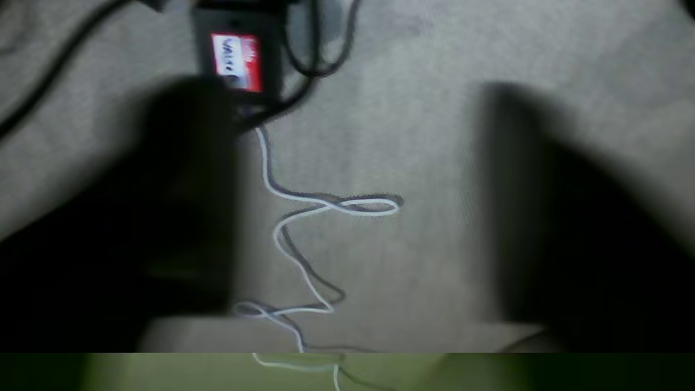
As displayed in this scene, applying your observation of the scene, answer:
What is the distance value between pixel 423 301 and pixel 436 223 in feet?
0.653

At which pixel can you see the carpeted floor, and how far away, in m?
(565, 6), 0.630 m

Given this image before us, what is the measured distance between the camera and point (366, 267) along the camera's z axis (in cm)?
95.3

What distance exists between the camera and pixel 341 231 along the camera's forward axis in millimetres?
889

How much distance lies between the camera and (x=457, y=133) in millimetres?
760

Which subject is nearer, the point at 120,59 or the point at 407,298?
the point at 120,59

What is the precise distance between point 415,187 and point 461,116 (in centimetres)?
14.0

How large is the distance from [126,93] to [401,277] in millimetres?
540

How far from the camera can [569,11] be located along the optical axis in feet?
2.080

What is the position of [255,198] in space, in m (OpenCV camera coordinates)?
(-0.138, 0.004, 0.838)

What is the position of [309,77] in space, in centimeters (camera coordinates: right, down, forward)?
(-4.8, -15.0, 69.8)

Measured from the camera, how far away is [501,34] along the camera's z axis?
658 mm

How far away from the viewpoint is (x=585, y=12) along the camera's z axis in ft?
2.084

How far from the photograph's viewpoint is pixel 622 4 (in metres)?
0.625

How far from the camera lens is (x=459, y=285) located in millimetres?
988

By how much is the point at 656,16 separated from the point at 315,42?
0.407 metres
